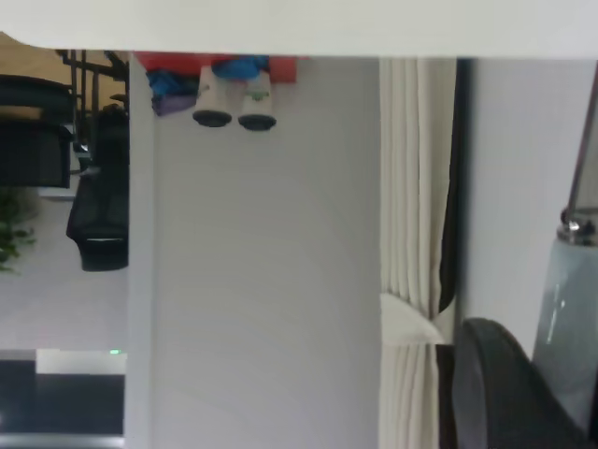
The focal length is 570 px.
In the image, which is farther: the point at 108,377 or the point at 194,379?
the point at 108,377

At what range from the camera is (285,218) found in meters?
1.583

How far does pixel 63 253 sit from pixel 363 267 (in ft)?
12.775

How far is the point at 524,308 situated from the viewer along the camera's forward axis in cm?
88.6

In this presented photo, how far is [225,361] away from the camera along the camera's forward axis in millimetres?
1600

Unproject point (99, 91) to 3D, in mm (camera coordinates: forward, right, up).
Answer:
(3349, -1190, 813)

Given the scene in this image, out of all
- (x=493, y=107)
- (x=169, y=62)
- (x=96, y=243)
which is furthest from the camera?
(x=96, y=243)

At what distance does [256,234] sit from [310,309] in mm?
256

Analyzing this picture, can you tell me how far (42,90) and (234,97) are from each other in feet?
5.786

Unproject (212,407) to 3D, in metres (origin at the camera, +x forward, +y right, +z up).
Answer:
(1.602, -0.256, -0.491)

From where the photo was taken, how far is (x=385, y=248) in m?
1.226

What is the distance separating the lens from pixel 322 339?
1567 mm

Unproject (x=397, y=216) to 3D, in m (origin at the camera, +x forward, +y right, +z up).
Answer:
(1.164, 0.189, 0.030)

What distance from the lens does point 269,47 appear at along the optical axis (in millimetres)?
566

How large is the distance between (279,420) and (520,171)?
1.019 meters

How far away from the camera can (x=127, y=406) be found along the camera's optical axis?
1.634 meters

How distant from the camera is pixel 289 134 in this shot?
5.178ft

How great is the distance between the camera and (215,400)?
5.254 ft

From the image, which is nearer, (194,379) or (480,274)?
(480,274)

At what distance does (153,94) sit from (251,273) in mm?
573

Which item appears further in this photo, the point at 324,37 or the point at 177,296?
the point at 177,296

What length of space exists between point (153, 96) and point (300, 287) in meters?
0.675

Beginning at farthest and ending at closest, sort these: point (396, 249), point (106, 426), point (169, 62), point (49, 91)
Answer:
point (106, 426)
point (49, 91)
point (169, 62)
point (396, 249)
